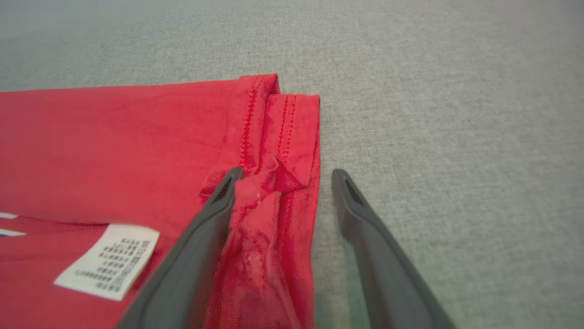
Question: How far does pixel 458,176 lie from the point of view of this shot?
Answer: 10.2 cm.

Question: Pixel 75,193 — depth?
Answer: 10.6 cm.

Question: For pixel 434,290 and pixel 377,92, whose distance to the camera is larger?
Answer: Pixel 377,92.

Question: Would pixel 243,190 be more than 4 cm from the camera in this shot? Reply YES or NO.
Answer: YES.

